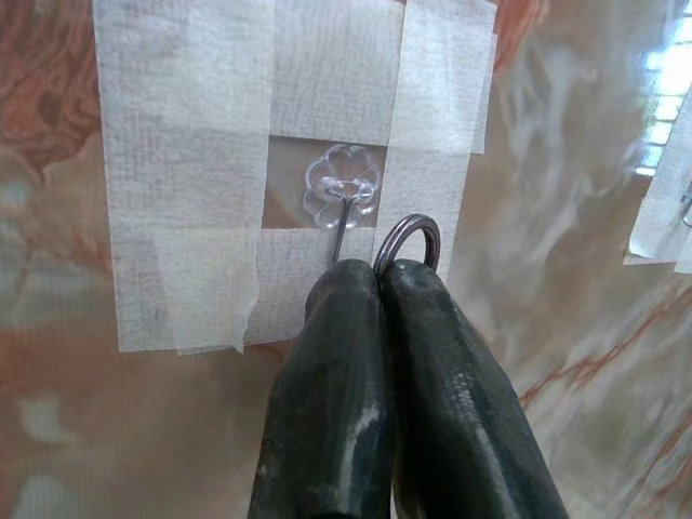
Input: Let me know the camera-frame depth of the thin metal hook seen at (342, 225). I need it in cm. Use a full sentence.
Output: The range from the camera to the thin metal hook seen at (342, 225) is 11.8 centimetres.
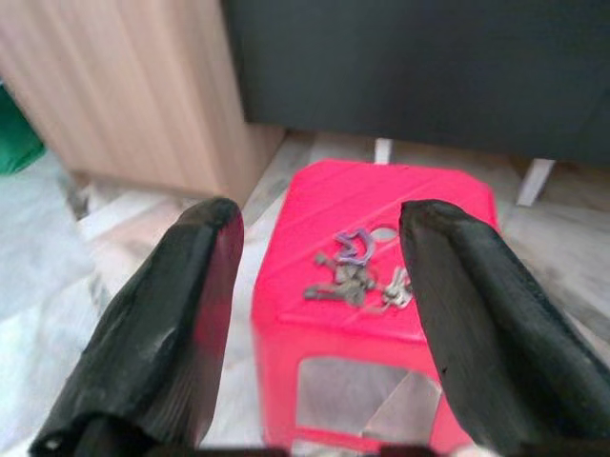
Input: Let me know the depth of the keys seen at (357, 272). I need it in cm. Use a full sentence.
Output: The range from the camera to the keys seen at (357, 272) is 39.2 centimetres.
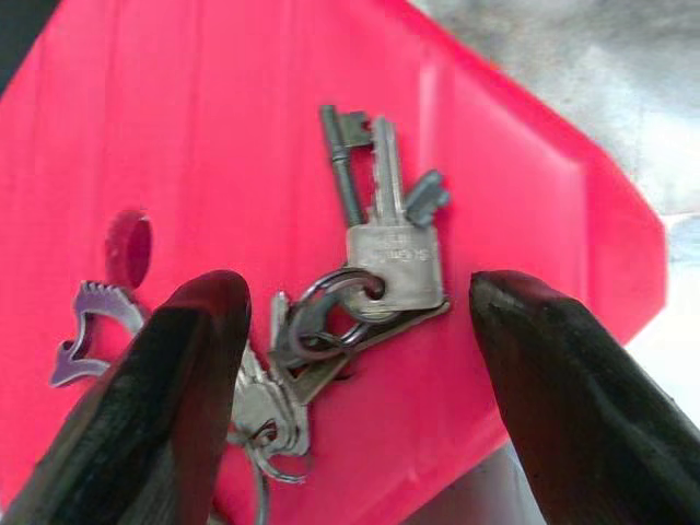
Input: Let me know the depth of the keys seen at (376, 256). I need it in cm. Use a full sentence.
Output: The range from the camera to the keys seen at (376, 256) is 10.4 centimetres.
